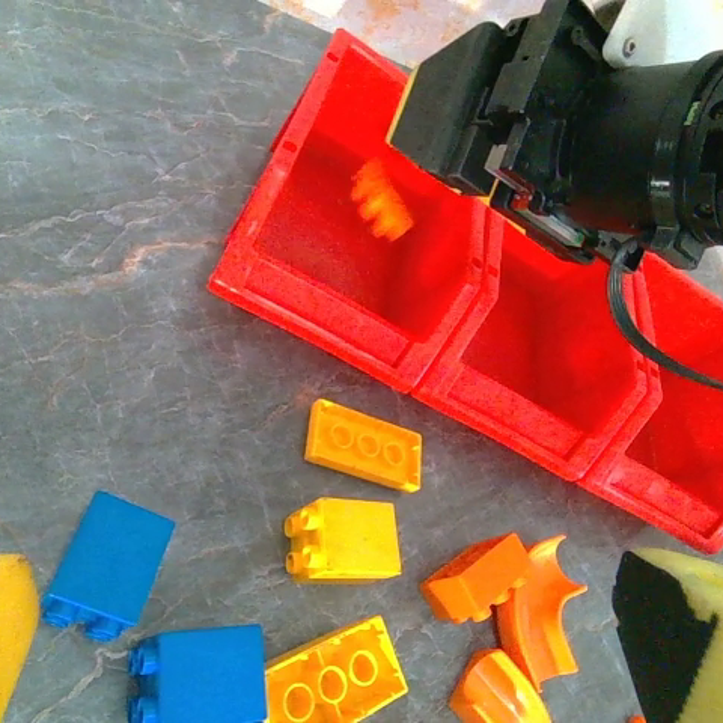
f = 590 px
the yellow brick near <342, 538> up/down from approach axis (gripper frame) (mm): 106 down
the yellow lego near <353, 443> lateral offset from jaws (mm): 16 to the right
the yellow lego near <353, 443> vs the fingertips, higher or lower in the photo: higher
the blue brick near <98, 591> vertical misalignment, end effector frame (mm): 84 down
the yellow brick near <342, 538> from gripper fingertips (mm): 166
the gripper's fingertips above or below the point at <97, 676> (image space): above
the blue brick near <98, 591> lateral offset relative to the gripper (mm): 75 to the left
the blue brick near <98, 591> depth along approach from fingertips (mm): 76
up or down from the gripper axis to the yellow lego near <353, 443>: down
